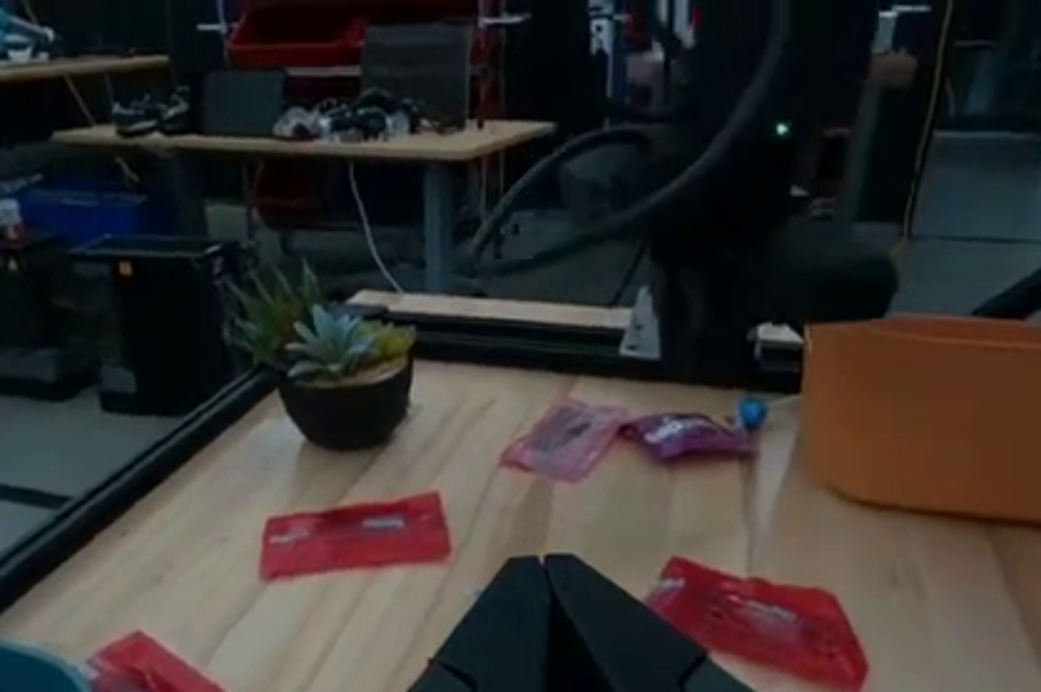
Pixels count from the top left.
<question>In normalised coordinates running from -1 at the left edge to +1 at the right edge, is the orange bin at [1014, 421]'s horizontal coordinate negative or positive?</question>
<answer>positive</answer>
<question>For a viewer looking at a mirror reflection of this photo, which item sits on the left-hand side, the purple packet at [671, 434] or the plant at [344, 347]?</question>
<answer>the purple packet</answer>
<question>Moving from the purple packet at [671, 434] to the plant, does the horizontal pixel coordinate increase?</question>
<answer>no</answer>
